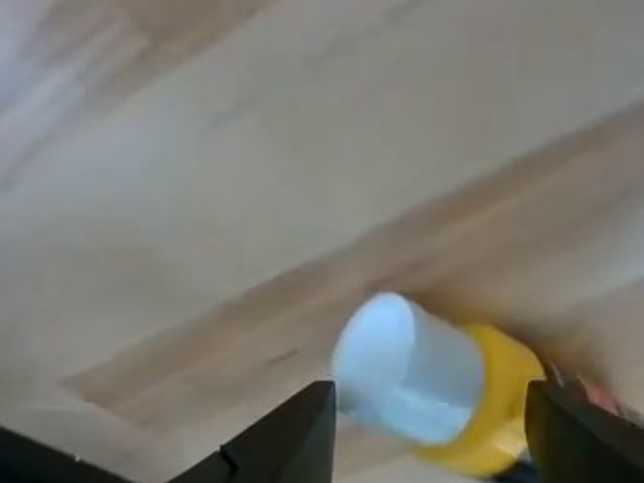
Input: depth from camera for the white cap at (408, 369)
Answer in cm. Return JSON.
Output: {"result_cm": 10.5}
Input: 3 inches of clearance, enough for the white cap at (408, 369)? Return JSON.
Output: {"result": true}
